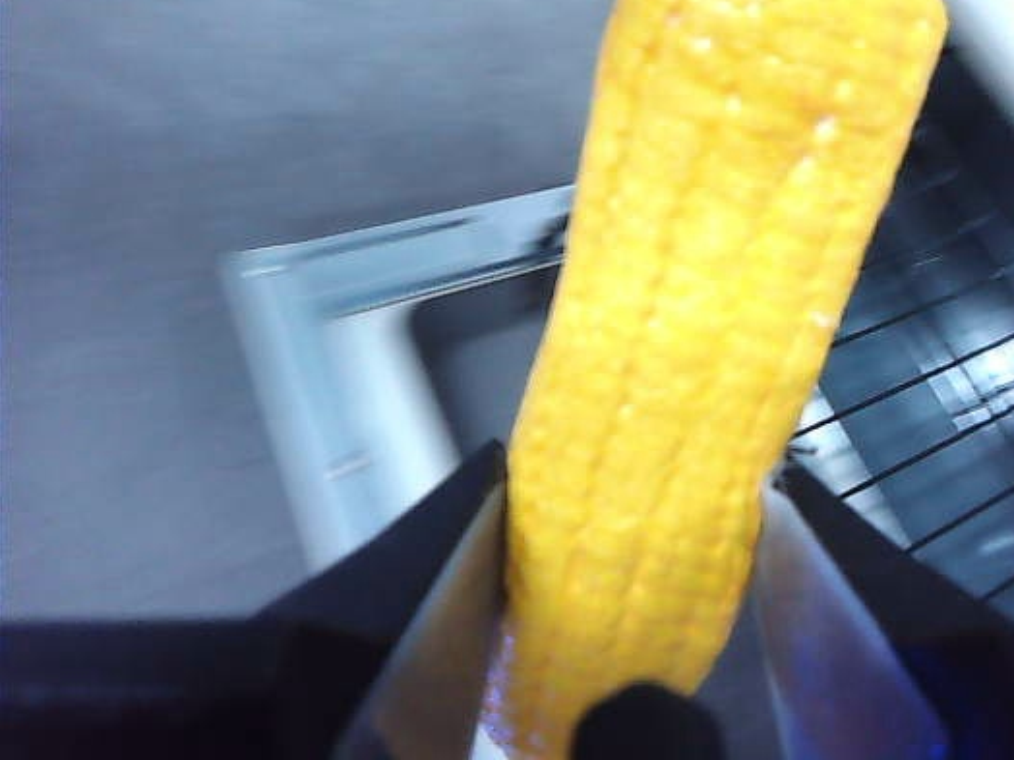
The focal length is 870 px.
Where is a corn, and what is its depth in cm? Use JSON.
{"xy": [775, 35], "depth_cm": 9.0}
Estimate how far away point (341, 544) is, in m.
0.29
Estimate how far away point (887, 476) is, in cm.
31.0
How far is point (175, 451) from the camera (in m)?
0.30
